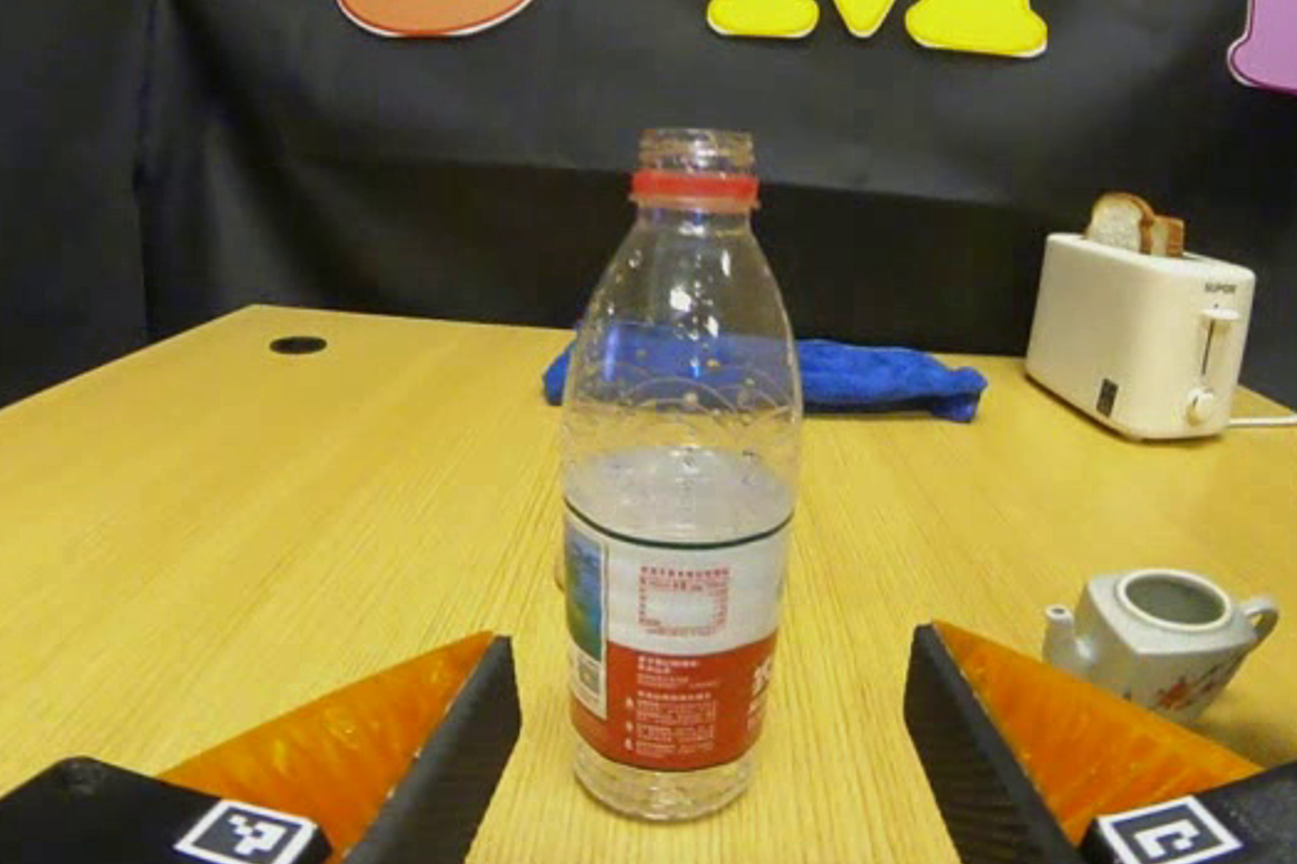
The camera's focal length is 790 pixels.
the bottle seen at x=686, y=365 width (real): 5.1 centimetres
distance between the white toaster seen at x=1137, y=315 and the bottle seen at x=686, y=365: 47.2 centimetres
depth of the white toaster seen at x=1137, y=315: 52.1 centimetres
